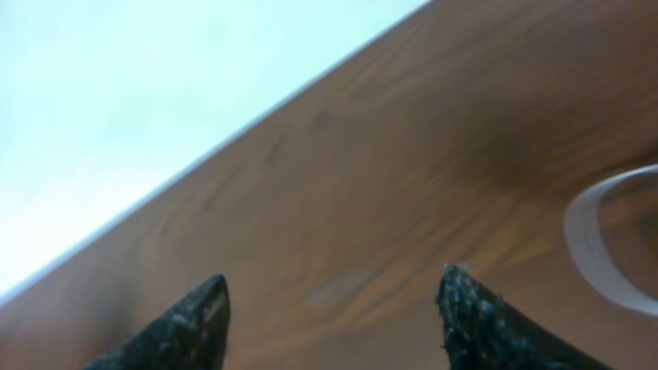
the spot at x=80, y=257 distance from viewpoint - 67.6 cm
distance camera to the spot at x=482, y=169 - 32.6 cm
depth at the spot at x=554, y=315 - 25.2 cm
